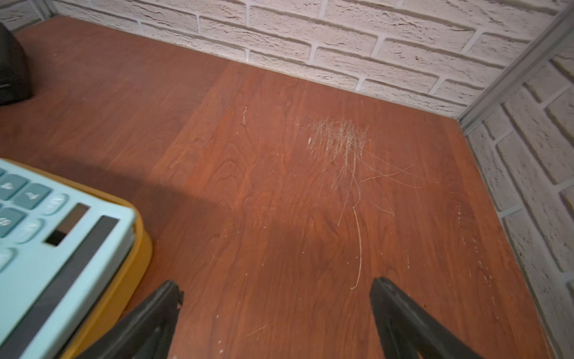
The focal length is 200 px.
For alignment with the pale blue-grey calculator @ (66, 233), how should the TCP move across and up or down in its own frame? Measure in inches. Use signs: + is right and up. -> -7.1, -1.2
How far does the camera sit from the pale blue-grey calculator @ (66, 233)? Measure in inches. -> 6.8
